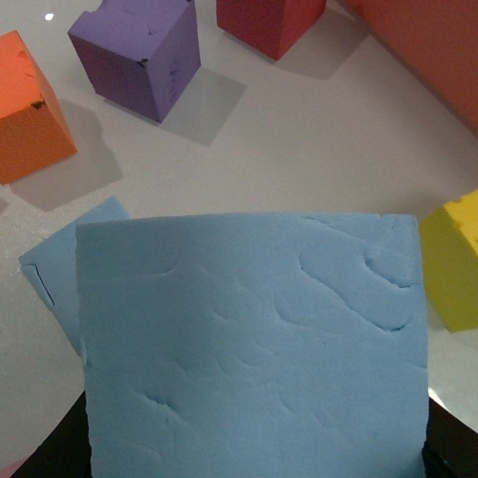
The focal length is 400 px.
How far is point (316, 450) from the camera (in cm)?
6.2
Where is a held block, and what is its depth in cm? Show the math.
Location: (250, 348)
Endpoints: (84, 345), (426, 345)
Apparent size = 426 - 84 = 342 px
Real size: about 5.6 cm
Distance = focal length * real size / apparent size = 400 * 5.6 / 342 = 6.5 cm
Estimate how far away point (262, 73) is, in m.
0.29
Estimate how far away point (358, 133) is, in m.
0.27
